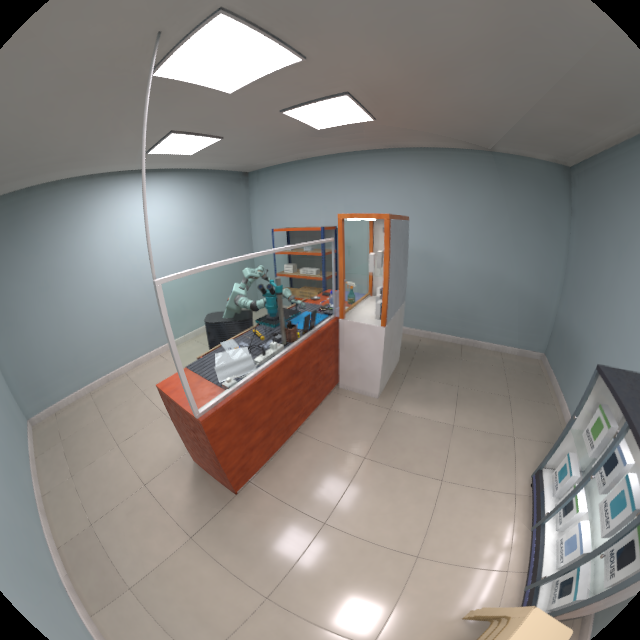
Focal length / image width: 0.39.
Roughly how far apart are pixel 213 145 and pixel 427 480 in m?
3.729

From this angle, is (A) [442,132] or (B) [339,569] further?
(A) [442,132]

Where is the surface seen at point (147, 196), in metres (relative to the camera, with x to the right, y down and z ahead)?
(-2.278, -1.631, 2.514)

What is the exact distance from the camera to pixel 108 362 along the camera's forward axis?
8.001 ft

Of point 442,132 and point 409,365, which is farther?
point 409,365

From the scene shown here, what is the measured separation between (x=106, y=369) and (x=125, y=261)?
1420 millimetres

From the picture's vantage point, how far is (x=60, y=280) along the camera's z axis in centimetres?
174.6

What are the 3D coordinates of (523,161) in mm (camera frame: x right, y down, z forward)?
(2427, -1891, 1886)

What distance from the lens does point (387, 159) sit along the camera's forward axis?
2.775 m

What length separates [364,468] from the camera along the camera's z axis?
1.571m

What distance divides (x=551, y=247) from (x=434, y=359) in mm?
2125

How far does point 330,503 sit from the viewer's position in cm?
132.0

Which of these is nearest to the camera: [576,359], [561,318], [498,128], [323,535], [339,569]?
[339,569]

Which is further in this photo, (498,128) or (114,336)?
(114,336)

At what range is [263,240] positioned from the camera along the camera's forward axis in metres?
4.288

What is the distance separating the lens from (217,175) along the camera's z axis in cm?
339.1

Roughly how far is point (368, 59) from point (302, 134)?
155.5cm

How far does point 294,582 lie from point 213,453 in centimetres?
87.4

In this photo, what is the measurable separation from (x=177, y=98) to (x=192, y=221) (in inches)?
94.79

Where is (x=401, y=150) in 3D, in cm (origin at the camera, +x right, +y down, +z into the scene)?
(105.1, -218.6, 263.4)

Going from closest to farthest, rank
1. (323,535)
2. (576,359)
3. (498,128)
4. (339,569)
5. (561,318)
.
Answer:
(339,569) → (323,535) → (498,128) → (576,359) → (561,318)

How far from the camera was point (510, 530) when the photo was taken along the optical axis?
85.7 centimetres

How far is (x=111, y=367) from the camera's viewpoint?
2.481 m
